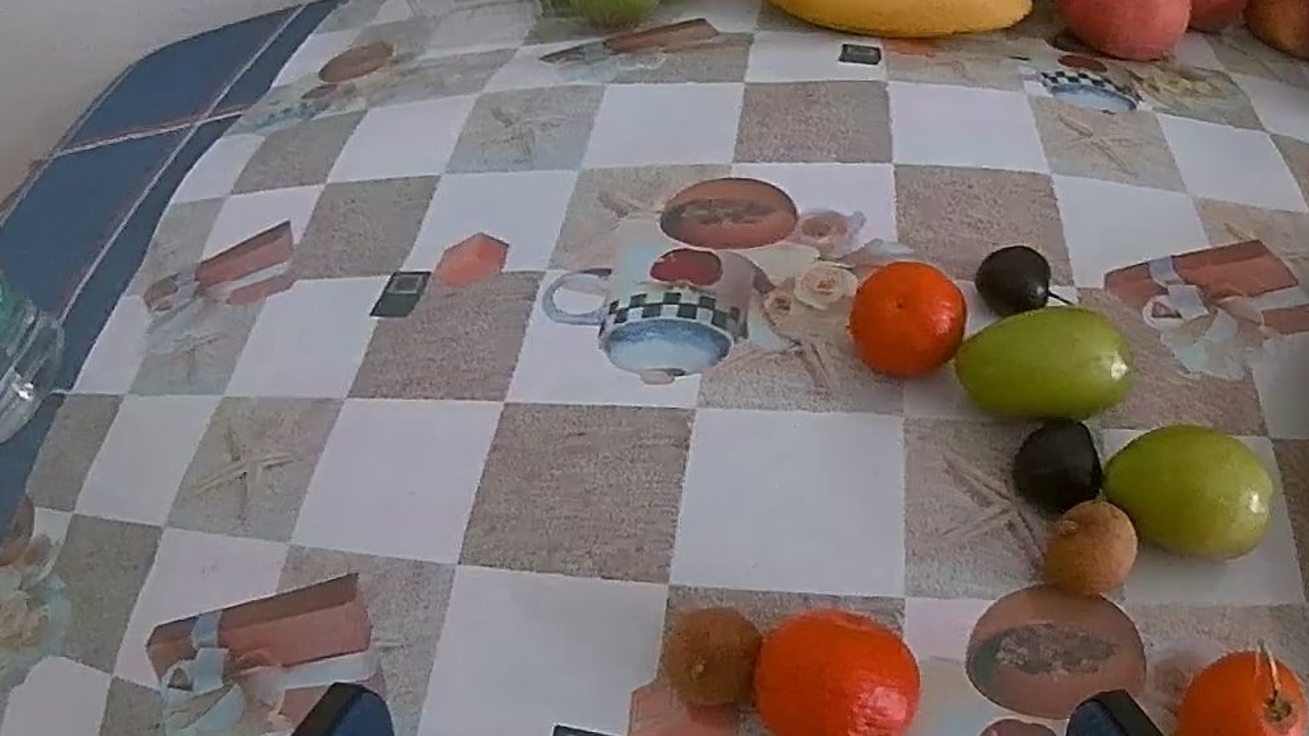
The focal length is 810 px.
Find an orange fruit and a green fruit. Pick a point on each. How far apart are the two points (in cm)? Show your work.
Orange fruit: pixel (836, 681), depth ≈ 17.7 cm
Green fruit: pixel (1194, 491), depth ≈ 19.5 cm
Difference across the image ≈ 11.2 cm
Depth difference = 19.5 - 17.7 = 1.8 cm
Distance = √(difference across the image² + depth difference²) = √(11.2² + 1.8²) = 11.3 cm
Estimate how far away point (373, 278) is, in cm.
31.2
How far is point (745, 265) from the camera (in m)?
0.294
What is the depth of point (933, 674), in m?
0.208
